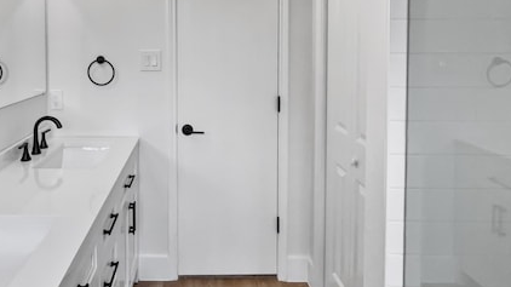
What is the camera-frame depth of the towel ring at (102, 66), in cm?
434.6
